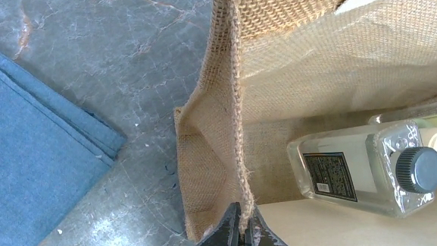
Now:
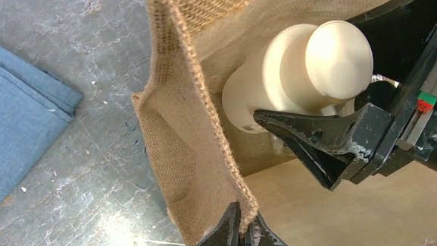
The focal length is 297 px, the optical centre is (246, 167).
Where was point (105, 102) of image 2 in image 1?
[147, 145]
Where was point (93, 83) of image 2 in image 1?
[136, 125]
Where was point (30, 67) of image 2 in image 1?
[80, 112]
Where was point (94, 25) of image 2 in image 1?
[141, 67]
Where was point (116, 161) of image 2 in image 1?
[153, 205]
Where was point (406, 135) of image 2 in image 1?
moved
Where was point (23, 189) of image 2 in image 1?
[59, 231]
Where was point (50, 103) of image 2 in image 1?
[97, 149]
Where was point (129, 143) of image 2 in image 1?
[167, 187]
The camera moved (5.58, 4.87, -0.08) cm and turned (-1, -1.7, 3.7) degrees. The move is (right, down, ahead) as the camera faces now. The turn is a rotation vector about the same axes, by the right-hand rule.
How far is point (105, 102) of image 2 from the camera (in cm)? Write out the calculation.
Same point in image 1: (147, 145)
Lens distortion: small
Corrected for the turn = (147, 145) rotated by (1, 1.7, -3.7) degrees = (155, 146)
Parallax in x = 155 - 105 = 50 px
Pixels from centre = 155 - 246 = -91 px
Depth = (focal length * move right - pixels from centre * move ahead) / parallax = (297 * 5.58 - (-91) * (-0.08)) / 50 = (1657.26 - 7.28) / 50 = 1649.98 / 50 = 33.0 cm
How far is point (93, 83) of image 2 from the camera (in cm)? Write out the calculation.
Same point in image 1: (136, 125)
Lens distortion: small
Corrected for the turn = (136, 125) rotated by (1, 1.7, -3.7) degrees = (143, 127)
Parallax in x = 143 - 93 = 50 px
Pixels from centre = 143 - 246 = -103 px
Depth = (focal length * move right - pixels from centre * move ahead) / parallax = (297 * 5.58 - (-103) * (-0.08)) / 50 = (1657.26 - 8.24) / 50 = 1649.02 / 50 = 33.0 cm
